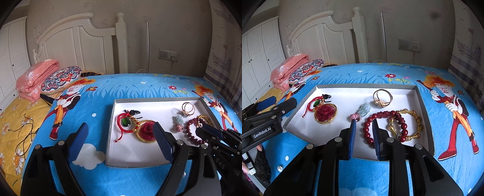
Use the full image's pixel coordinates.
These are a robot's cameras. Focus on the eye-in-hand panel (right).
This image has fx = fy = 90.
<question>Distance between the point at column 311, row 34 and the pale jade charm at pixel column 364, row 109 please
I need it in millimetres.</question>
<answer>Roughly 1133 mm in a straight line.</answer>
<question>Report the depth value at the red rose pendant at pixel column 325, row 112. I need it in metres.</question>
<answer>0.187 m, roughly.</answer>
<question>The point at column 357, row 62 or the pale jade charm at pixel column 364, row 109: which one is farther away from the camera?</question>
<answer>the point at column 357, row 62</answer>
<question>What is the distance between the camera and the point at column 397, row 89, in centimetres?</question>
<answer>Estimated at 22.0 cm.</answer>
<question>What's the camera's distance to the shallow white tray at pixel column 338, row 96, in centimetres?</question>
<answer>Roughly 24.7 cm.</answer>
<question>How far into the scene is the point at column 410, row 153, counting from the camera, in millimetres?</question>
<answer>I'd estimate 63 mm.</answer>
